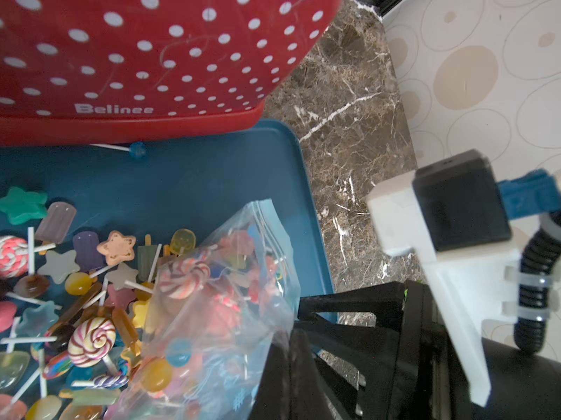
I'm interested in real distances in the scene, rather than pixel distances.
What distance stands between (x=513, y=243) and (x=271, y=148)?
235mm

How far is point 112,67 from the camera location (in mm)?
121

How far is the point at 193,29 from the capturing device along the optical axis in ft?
0.365

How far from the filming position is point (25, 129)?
149 mm

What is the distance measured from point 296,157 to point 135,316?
0.222 meters

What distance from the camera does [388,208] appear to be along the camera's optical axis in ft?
0.307

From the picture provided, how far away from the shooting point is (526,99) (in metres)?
0.392

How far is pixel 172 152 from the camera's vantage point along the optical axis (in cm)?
21.9

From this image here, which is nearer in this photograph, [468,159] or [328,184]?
[468,159]

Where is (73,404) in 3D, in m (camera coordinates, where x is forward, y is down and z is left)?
(0.162, 0.122, 0.139)

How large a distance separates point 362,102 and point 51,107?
15.63 inches

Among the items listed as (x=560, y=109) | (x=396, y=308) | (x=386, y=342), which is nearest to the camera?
(x=386, y=342)

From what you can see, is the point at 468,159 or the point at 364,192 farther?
the point at 364,192

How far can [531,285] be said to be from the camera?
0.286 ft

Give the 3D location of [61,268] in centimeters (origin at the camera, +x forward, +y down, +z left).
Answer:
(16.5, 3.8, 14.9)

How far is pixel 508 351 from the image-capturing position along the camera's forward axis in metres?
0.114

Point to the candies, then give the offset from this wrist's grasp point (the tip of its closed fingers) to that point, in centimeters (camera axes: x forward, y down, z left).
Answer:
(89, 337), offset (6.0, 2.7, 12.6)

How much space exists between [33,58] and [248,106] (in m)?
0.139
